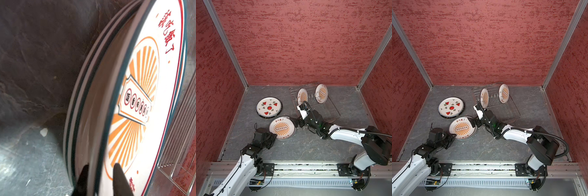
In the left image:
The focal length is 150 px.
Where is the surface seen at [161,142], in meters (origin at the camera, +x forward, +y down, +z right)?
(0.226, 0.061, 0.096)

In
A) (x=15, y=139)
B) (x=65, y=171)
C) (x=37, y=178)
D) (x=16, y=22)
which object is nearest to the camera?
(x=16, y=22)

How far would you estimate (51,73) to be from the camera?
100mm

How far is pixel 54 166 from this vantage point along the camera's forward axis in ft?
0.423

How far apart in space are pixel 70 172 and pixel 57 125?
0.034m

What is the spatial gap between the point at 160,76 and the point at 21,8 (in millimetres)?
159

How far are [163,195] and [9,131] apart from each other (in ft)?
2.158

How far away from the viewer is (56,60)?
99mm

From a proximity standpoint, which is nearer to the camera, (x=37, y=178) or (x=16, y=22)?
(x=16, y=22)

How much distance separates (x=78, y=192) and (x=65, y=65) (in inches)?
2.84

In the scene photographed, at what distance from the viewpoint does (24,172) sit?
110 millimetres

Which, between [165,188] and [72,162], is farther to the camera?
[165,188]

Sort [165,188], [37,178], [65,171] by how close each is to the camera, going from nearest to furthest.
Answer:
[37,178] < [65,171] < [165,188]

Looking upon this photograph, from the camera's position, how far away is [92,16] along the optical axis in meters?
0.108

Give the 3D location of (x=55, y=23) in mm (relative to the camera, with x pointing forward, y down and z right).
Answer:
(91, -44, -26)

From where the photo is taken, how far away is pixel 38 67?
92 millimetres

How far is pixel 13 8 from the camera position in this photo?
74mm

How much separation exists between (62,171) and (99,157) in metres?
0.091

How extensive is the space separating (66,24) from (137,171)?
17.3 centimetres

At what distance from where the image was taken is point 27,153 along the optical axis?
10.7 cm

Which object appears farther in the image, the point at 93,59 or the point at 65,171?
the point at 65,171

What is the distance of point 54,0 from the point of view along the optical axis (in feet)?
0.282

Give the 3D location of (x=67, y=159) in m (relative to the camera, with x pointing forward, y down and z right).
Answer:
(0.095, 0.035, -0.019)
